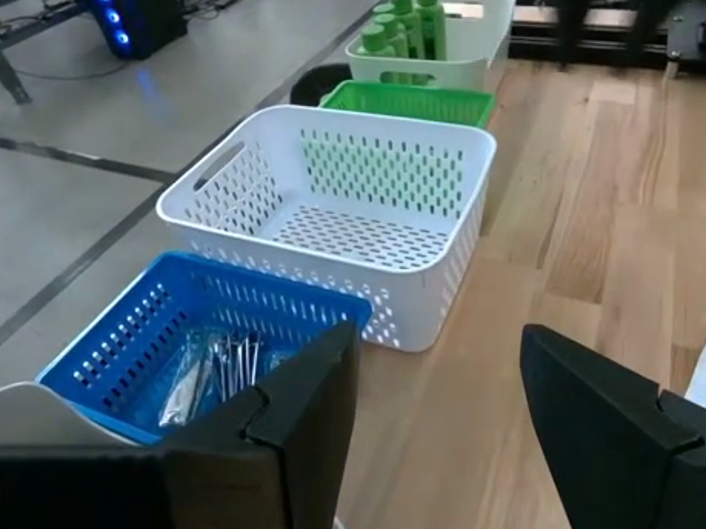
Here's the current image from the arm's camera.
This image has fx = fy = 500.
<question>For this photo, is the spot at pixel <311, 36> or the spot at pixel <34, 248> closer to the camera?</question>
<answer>spot at pixel <34, 248></answer>
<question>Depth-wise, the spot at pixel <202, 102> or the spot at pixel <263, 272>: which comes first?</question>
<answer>spot at pixel <263, 272></answer>
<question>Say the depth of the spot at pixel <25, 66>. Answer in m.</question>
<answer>3.30</answer>
